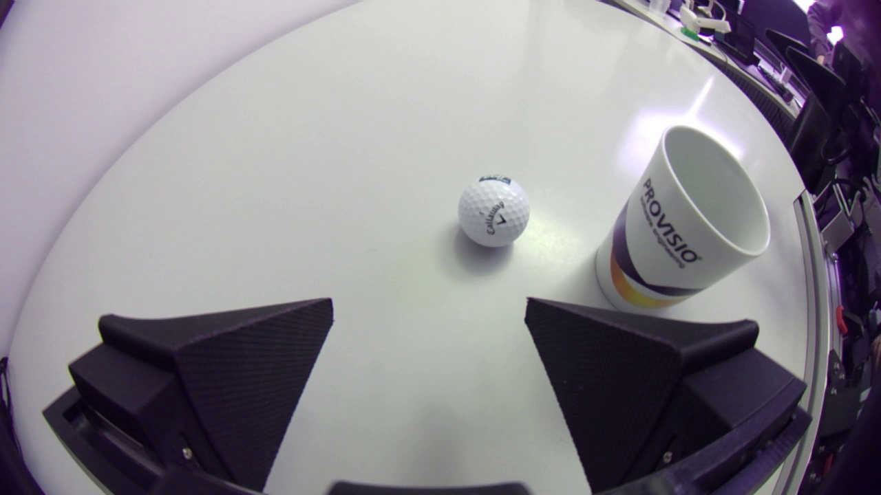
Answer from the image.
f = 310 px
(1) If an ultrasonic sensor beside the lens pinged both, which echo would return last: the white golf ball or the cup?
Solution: The white golf ball.
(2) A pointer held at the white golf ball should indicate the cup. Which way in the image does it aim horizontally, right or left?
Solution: Right.
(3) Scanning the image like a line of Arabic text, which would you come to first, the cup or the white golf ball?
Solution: The cup.
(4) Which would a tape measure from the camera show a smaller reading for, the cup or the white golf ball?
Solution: The cup.
